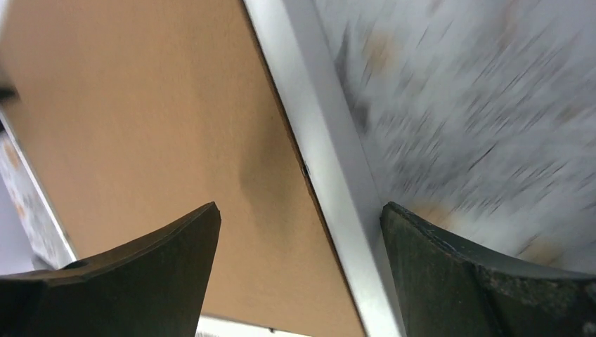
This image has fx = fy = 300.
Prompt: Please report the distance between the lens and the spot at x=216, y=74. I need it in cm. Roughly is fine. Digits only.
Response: 17

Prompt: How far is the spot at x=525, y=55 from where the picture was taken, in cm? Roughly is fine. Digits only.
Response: 10

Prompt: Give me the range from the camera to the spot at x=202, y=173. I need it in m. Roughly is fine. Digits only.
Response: 0.20

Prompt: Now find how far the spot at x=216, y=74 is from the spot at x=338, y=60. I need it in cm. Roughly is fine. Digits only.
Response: 7

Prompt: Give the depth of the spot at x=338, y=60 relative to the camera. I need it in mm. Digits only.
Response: 142

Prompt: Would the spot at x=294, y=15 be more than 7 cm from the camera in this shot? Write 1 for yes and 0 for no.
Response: 1

